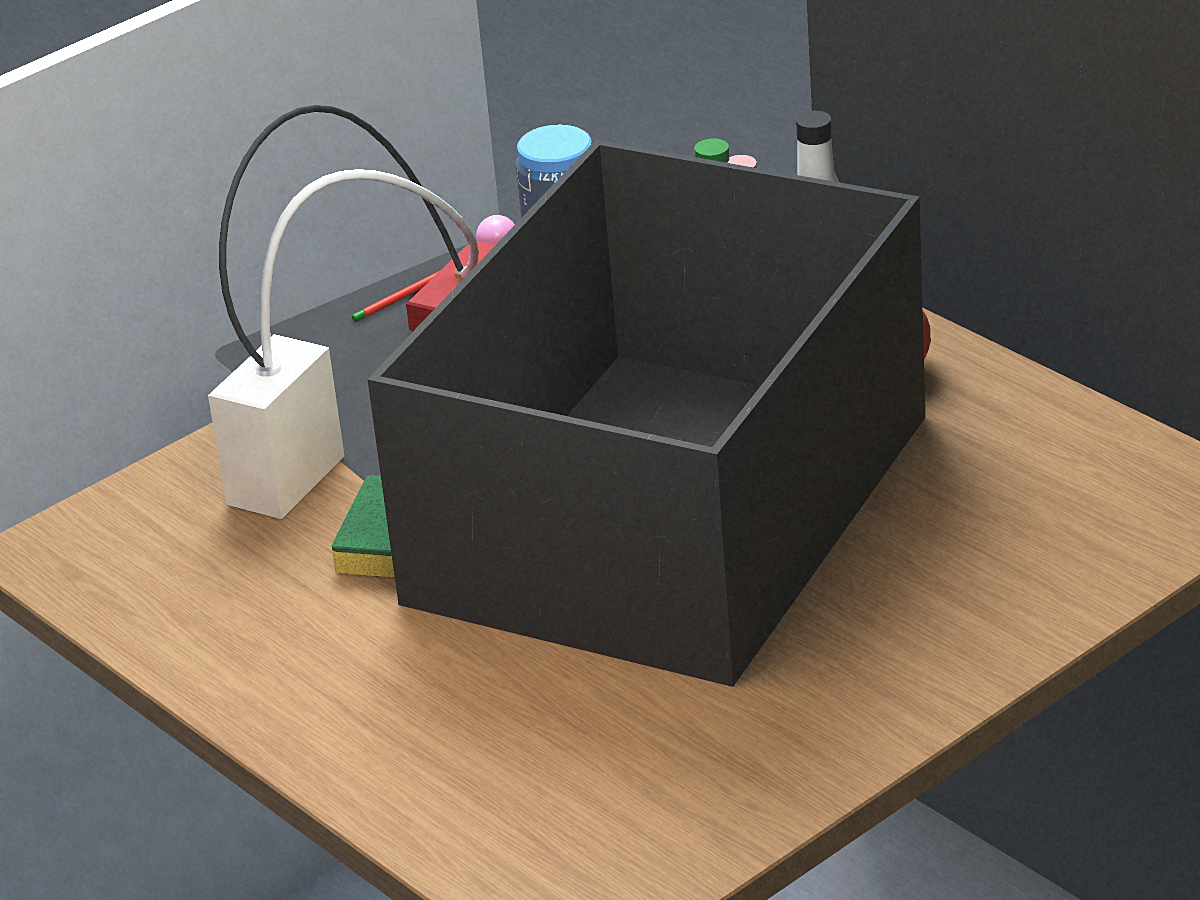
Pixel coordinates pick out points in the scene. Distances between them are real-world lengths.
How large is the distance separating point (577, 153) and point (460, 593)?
56.3cm

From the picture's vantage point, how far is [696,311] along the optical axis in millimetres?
2981

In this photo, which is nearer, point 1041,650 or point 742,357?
point 1041,650

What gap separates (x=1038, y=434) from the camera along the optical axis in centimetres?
290.4

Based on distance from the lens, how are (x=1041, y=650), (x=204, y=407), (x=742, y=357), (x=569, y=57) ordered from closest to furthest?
(x=1041, y=650) < (x=742, y=357) < (x=204, y=407) < (x=569, y=57)

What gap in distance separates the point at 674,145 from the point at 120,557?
236.5cm

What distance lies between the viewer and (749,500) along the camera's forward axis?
2.604 metres

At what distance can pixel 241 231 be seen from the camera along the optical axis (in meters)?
3.346

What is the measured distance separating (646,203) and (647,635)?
1.489 feet

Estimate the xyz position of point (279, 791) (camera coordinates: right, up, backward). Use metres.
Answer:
(-0.244, -0.260, -2.589)

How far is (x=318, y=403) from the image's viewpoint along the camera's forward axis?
289.5 centimetres

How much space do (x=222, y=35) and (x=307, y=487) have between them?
54.7 cm

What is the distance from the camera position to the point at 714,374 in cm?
301.1

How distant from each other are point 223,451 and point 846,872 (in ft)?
3.731

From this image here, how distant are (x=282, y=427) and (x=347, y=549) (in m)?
0.129

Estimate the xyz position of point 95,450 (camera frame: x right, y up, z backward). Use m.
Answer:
(-0.493, 0.000, -3.327)

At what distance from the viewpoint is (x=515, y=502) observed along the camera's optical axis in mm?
2648

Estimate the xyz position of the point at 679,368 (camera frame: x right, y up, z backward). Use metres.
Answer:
(0.071, 0.072, -3.025)

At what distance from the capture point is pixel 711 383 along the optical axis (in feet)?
9.851

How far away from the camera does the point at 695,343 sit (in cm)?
300.1

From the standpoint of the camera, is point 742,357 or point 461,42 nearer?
point 742,357

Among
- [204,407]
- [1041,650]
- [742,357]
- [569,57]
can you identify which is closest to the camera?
[1041,650]

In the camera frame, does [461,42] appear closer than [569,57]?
Yes
